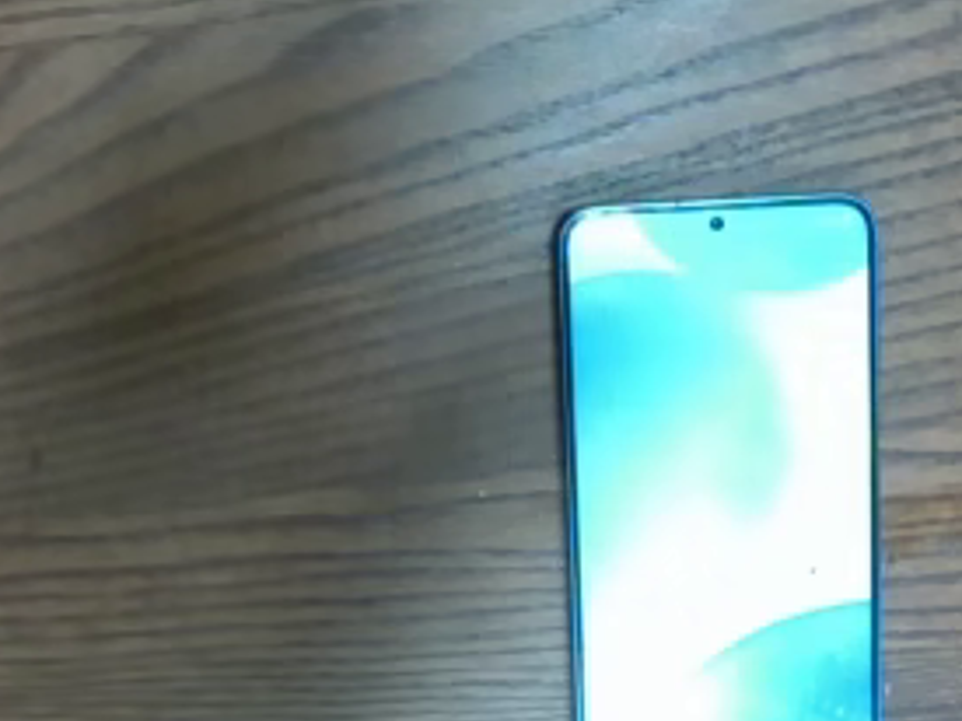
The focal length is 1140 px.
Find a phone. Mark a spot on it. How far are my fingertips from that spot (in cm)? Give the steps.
Where the fingertips would meet: at (387, 653), depth ≈ 9.5 cm
Phone: at (718, 288), depth ≈ 27.2 cm
Forward = object depth - fingertip depth = 27.2 - 9.5 = 17.7 cm
Right of the fingertips ≈ 7.7 cm
Down from the fingertips ≈ -2.5 cm
Total distance = √(forward² + right² + down²) = √(17.7² + 7.7² + (-2.5)²) = 19.5 cm
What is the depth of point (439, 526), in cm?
29.0
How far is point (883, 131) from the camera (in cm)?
27.5
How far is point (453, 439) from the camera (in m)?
0.287
